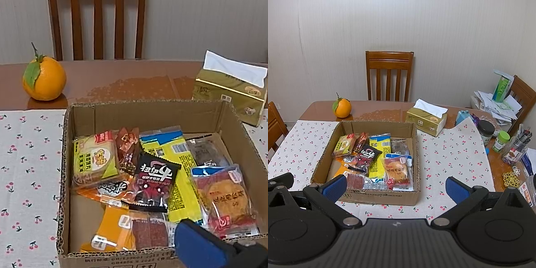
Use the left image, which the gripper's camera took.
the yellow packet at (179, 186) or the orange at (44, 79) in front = yellow packet
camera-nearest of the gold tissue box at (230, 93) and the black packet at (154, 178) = black packet
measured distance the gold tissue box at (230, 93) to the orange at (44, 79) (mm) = 326
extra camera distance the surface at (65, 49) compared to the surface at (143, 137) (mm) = 799
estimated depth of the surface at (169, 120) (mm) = 523
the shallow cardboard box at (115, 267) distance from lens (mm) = 318
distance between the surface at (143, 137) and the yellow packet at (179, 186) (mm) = 104
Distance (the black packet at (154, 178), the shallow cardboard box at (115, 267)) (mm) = 133
